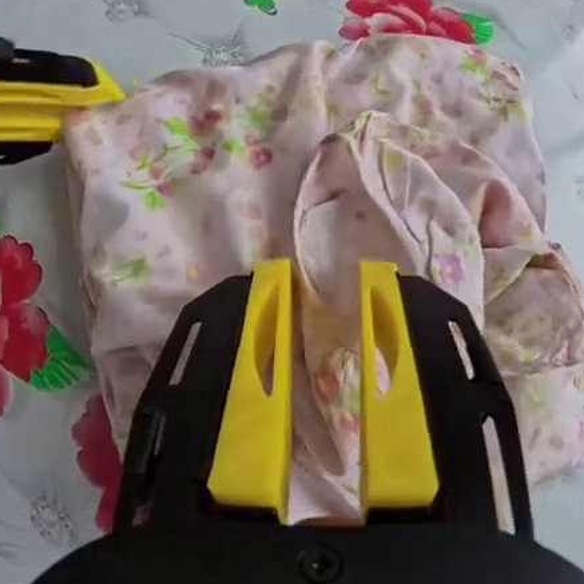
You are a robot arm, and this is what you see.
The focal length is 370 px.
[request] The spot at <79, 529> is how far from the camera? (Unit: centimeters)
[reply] 18.2 centimeters
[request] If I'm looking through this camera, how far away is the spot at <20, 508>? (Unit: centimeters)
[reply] 17.9 centimeters
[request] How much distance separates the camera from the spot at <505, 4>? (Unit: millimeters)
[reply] 266 millimeters
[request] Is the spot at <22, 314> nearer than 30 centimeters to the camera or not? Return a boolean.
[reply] True
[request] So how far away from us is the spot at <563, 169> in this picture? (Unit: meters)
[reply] 0.242 meters
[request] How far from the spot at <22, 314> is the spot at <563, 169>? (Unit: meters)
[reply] 0.402 meters
